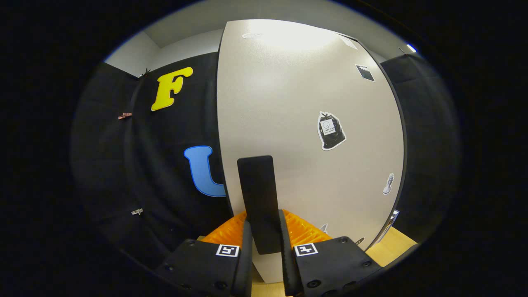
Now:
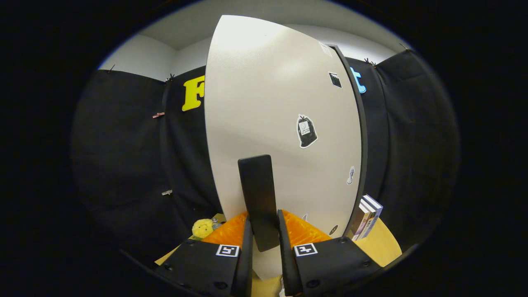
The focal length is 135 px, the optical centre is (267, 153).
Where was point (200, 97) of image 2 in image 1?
[174, 94]
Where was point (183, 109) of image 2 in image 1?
[152, 108]
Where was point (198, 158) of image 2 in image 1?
[167, 169]
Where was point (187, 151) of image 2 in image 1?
[154, 160]
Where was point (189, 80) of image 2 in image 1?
[165, 75]
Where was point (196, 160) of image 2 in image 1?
[164, 171]
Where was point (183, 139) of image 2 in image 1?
[150, 145]
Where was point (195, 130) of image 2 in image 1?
[163, 134]
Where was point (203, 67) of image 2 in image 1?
[180, 61]
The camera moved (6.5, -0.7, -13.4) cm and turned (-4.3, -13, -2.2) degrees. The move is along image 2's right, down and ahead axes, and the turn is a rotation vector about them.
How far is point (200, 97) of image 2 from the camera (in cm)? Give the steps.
In image 1: (174, 94)
Lens distortion: too large to triangulate
Estimated depth ≈ 73.0 cm
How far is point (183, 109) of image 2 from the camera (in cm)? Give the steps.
In image 1: (152, 108)
Lens distortion: too large to triangulate
Estimated depth ≈ 75.3 cm
